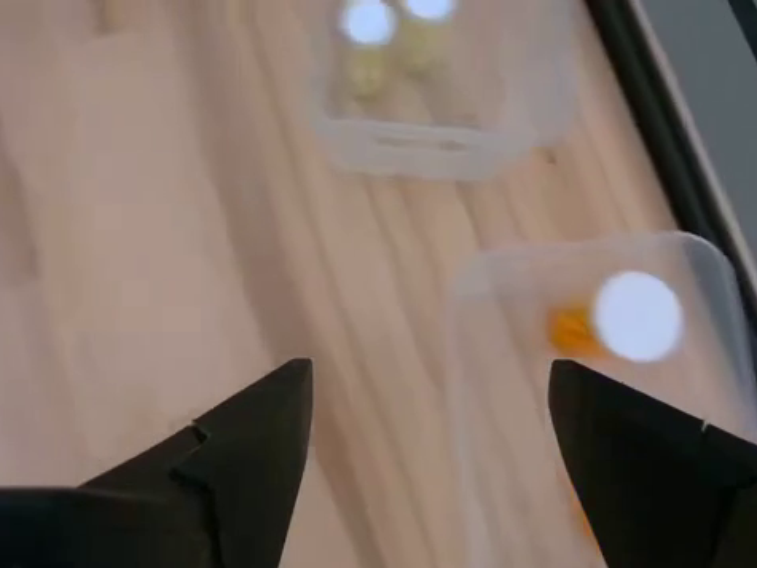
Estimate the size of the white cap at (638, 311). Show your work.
True size ≈ 4.4 cm
Endpoints: (638, 272), (638, 361)
Size in pixels = 361 - 272 = 89 px
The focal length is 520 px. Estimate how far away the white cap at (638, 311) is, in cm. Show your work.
Distance = focal length * true size / size in pixels = 520 * 4.4 / 89 = 25.7 cm
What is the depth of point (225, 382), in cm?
30.3
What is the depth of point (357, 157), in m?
0.331
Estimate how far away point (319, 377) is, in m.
0.308
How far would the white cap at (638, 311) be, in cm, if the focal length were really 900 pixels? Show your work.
Distance = focal length * true size / size in pixels = 900 * 4.4 / 89 = 44.5 cm
